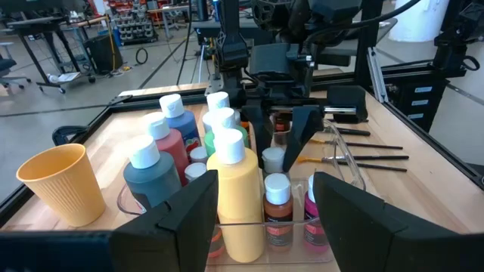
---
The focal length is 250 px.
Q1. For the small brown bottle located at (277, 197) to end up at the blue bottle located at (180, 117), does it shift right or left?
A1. left

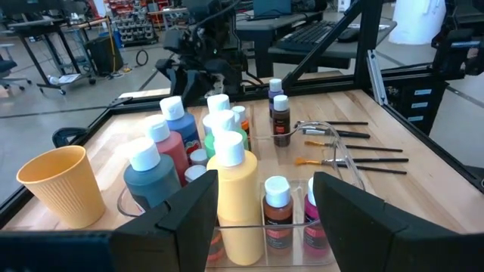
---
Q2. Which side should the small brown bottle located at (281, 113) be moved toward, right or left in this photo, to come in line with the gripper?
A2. left

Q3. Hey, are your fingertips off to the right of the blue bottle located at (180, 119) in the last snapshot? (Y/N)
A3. Y

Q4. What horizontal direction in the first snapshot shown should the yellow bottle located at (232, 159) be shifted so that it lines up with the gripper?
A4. right

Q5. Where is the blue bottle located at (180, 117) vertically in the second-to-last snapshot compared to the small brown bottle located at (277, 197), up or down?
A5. up

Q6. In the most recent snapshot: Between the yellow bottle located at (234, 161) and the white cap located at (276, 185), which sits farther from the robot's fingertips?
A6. the white cap

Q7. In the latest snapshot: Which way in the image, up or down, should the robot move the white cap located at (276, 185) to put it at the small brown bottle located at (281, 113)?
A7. up

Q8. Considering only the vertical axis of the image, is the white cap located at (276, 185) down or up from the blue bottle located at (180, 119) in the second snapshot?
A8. down

